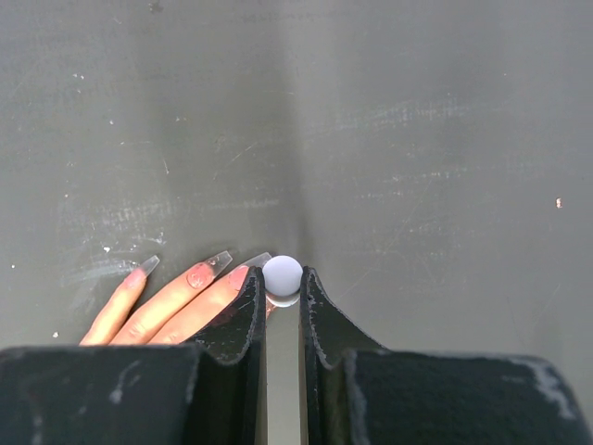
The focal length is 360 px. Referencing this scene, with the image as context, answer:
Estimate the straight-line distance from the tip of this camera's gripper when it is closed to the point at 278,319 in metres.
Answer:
0.04

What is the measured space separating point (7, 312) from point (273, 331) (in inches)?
5.81

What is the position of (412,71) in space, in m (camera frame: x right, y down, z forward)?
(0.050, -0.066, 0.155)

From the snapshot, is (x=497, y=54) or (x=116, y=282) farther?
(x=116, y=282)

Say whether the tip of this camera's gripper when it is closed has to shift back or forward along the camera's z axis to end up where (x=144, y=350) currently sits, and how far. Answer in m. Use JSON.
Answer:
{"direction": "back", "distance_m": 0.113}

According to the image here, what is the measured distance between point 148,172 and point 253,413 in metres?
0.14

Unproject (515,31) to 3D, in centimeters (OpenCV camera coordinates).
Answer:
(9.1, -8.0, 14.8)

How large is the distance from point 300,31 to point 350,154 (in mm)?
57

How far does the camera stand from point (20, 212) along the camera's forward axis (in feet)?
0.60

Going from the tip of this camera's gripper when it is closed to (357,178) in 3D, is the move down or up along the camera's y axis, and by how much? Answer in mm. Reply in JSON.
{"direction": "up", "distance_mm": 42}

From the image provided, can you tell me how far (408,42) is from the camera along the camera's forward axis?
0.500ft

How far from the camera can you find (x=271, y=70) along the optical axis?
0.524 feet

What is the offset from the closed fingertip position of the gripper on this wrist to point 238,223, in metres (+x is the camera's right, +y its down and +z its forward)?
(-0.024, -0.021, 0.026)

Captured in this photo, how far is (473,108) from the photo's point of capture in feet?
0.51

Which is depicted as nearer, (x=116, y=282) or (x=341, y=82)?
(x=341, y=82)

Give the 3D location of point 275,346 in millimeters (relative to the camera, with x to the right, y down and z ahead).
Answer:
(-11, 62, 187)

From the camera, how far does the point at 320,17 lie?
0.15m

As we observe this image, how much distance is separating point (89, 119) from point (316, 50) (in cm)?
11.1

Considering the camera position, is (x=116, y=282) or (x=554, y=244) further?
(x=116, y=282)

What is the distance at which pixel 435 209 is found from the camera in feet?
0.55

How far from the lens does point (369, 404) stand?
0.107ft

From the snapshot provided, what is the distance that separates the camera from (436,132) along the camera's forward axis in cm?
15.9

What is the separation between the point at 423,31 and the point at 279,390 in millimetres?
185

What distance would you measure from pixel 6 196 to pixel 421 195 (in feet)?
0.67

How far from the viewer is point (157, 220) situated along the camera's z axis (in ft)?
0.58
